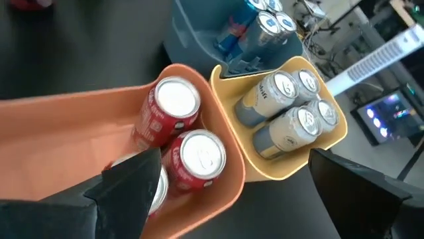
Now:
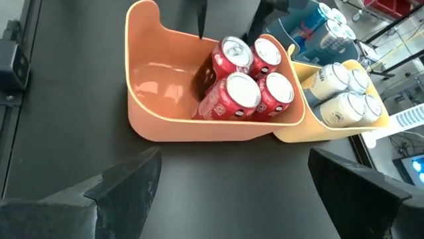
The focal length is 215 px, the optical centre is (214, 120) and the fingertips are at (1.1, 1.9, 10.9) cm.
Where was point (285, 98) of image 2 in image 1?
[213, 168]
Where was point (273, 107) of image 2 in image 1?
[200, 185]
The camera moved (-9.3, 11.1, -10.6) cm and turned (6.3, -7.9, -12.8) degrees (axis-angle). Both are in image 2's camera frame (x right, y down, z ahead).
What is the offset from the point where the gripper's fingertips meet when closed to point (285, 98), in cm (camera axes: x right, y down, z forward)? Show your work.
Match in image 1: (213, 168)
Lens distortion: small
Without the rotation = (213, 168) rotated by (-6.3, 7.9, 12.8) degrees = (229, 196)
Parallax in y = 196 - 98 = 98 px
Pixels from centre = 196 - 120 = 76 px
Depth = (focal length · move down - pixels from centre · move ahead) / parallax = (215 · 11.1 - 76 · (-10.6)) / 98 = (2386.5 - (-805.6)) / 98 = 3192.1 / 98 = 32.6 cm
Right of the camera = (x - centre x) · depth / focal length = (285 - 214) · 32.6 / 215 = 10.8 cm
Down from the camera = (y - centre y) · depth / focal length = (98 - 120) · 32.6 / 215 = -3.3 cm
From the fingertips = (right, down, depth) - fingertips = (10.8, -3.3, 32.6) - (1.1, 1.9, 10.9) = (9.7, -5.2, 21.7) cm
Between the fingers? no
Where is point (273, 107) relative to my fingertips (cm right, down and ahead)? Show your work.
Match in image 1: (200, 185)
Lens distortion: small
Without the rotation = (200, 185) rotated by (-6.3, 7.9, 12.8) degrees = (212, 210)
Parallax in y = 210 - 107 = 103 px
Pixels from centre = 210 - 120 = 90 px
Depth = (focal length · move down - pixels from centre · move ahead) / parallax = (215 · 11.1 - 90 · (-10.6)) / 103 = (2386.5 - (-954)) / 103 = 3340.5 / 103 = 32.4 cm
Right of the camera = (x - centre x) · depth / focal length = (273 - 214) · 32.4 / 215 = 8.9 cm
Down from the camera = (y - centre y) · depth / focal length = (107 - 120) · 32.4 / 215 = -2.0 cm
From the fingertips = (right, down, depth) - fingertips = (8.9, -2.0, 32.4) - (1.1, 1.9, 10.9) = (7.8, -3.9, 21.5) cm
Between the fingers? no
